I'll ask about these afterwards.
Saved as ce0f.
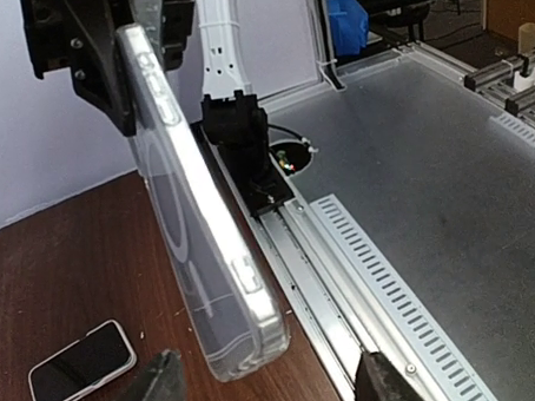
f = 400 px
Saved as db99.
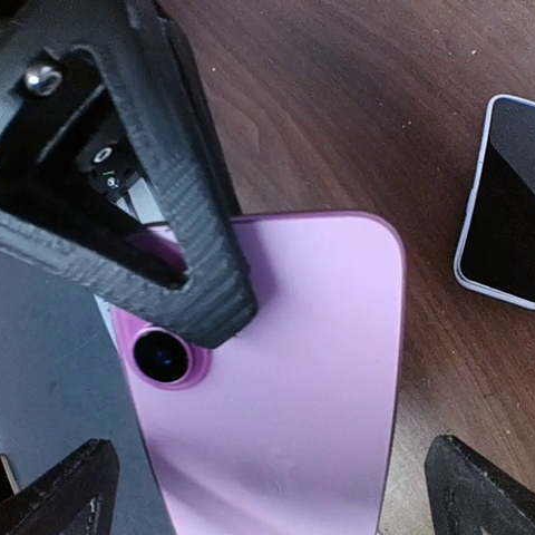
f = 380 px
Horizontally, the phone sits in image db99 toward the right.
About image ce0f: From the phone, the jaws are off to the right as seen in the photo.
